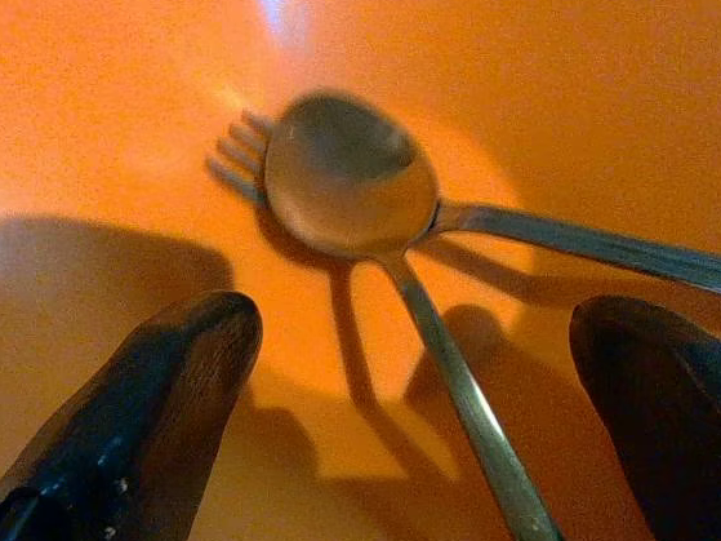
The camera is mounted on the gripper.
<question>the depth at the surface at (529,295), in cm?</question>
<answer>12.6 centimetres.</answer>
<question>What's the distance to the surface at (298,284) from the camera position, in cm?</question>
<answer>12.8 centimetres.</answer>
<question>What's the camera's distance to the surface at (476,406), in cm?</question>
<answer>9.3 centimetres.</answer>
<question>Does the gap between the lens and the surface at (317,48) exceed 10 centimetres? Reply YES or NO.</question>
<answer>YES.</answer>
